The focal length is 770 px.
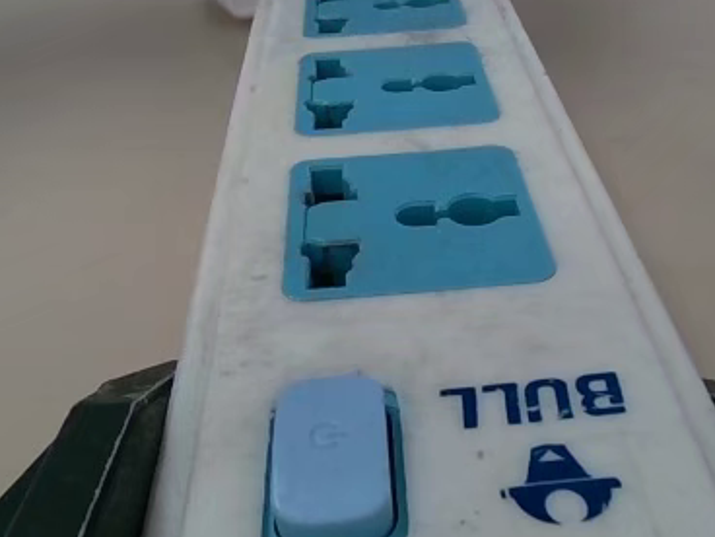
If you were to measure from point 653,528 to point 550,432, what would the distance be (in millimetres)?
12

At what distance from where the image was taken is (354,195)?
0.11 meters

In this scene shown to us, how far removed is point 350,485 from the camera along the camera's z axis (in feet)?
0.21

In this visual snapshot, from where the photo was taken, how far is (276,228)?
10.3cm

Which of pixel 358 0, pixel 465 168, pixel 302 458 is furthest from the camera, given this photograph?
pixel 358 0

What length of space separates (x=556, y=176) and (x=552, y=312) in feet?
0.10

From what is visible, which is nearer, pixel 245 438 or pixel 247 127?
pixel 245 438

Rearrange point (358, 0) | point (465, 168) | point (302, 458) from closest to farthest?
point (302, 458) → point (465, 168) → point (358, 0)

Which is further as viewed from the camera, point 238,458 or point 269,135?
point 269,135

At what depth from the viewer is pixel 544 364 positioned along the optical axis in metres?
0.08

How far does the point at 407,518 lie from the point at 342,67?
0.10 metres

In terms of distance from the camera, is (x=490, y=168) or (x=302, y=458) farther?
(x=490, y=168)

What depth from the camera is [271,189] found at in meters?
0.11

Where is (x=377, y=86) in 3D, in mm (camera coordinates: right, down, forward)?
(4, -31, 136)

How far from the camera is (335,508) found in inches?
2.51

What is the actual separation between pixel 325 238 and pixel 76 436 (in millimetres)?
41

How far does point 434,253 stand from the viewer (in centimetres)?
9.6

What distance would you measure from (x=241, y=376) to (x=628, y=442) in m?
0.04

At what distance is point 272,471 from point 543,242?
4.7cm

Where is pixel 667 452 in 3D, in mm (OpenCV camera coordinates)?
(28, 17, 69)

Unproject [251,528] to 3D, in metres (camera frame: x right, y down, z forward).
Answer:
(-0.009, 0.023, 0.066)

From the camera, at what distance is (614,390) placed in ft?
0.24

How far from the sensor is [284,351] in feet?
0.27
